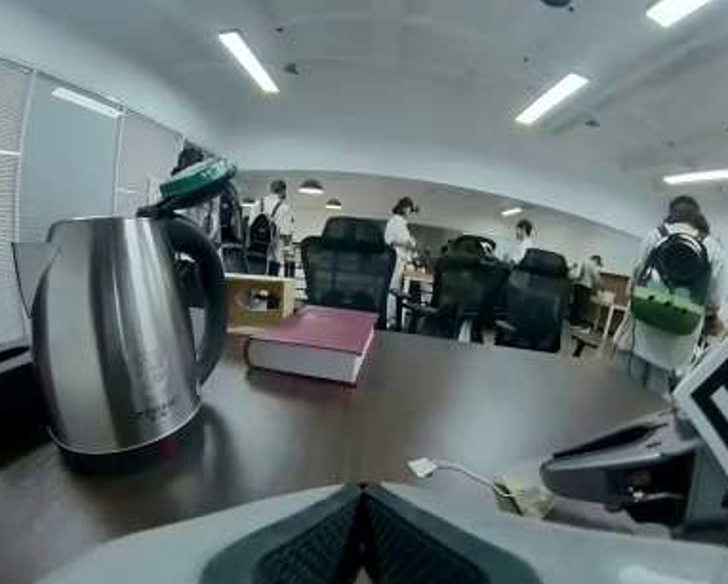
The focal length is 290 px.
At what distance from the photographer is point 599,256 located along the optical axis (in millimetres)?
4829

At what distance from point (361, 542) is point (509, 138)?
17.189 ft

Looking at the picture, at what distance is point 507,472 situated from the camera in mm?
225

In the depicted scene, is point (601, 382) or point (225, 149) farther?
point (225, 149)

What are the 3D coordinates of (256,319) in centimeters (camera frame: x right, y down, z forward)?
(-23.4, 5.6, 60.5)

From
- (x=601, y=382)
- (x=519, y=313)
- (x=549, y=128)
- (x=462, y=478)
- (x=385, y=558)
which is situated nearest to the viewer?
(x=385, y=558)

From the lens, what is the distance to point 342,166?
4.319 m

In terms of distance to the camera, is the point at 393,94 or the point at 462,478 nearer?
the point at 462,478

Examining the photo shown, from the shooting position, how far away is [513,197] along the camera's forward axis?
4266 mm

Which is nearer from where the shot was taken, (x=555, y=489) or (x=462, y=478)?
(x=555, y=489)

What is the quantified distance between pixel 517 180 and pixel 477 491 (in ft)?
16.513

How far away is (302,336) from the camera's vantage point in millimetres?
432

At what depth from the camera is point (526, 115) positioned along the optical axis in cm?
294.3

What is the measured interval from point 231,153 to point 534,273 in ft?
15.117

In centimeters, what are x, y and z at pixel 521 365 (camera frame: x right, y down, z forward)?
(33.6, 14.8, 55.3)

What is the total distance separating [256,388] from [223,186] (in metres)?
0.247

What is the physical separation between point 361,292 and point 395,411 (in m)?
1.225

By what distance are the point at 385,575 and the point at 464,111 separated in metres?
5.103

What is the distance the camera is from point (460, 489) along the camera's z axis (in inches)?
7.99

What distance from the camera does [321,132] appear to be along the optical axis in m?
4.214

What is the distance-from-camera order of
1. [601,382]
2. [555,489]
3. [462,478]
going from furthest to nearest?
1. [601,382]
2. [462,478]
3. [555,489]

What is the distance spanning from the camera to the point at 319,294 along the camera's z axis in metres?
1.496

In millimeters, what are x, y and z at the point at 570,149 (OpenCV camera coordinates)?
(3335, -2459, 4042)
